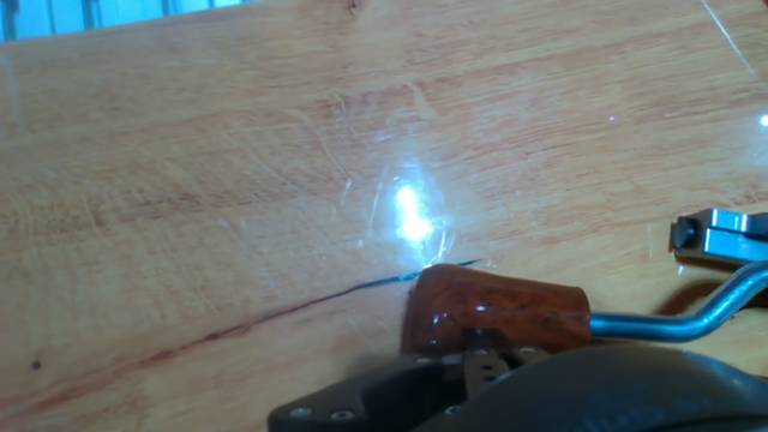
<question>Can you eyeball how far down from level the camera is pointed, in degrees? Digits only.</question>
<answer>82</answer>
